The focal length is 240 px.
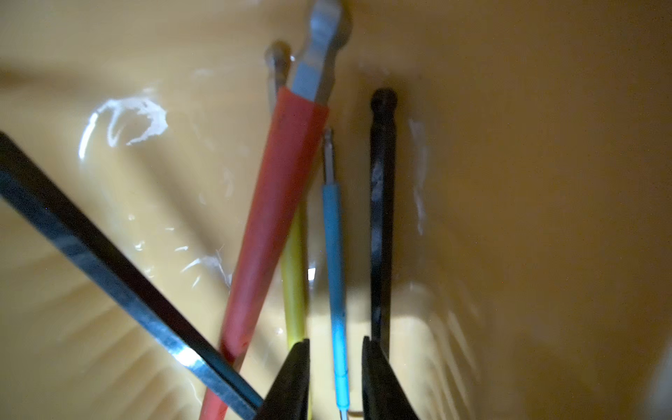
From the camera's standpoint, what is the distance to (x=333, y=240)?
8.4 centimetres

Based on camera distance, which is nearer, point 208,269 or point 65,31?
point 65,31

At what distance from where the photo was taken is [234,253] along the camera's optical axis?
98 mm

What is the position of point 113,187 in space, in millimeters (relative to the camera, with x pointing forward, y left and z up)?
(82, 76, 9)

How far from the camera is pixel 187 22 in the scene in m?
0.064

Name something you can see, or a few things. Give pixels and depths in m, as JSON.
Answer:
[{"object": "blue key", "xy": [333, 236], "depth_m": 0.083}, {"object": "yellow key", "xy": [294, 290], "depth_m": 0.091}, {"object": "shorter black key", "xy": [382, 218], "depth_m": 0.082}]

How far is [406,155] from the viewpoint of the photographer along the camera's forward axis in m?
0.080

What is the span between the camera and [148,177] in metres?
0.081

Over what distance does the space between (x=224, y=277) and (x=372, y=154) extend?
0.261 ft

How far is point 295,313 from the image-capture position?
0.095 meters

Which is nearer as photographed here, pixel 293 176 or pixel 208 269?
pixel 293 176

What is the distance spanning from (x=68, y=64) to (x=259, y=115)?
55 mm

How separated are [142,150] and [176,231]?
1.19 inches

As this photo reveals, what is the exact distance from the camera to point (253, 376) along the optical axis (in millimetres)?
124

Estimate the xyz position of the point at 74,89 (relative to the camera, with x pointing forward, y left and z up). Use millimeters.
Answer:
(70, 77, 35)

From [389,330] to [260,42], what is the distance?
0.356ft

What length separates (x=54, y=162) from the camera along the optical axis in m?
0.074

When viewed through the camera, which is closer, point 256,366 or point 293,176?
point 293,176
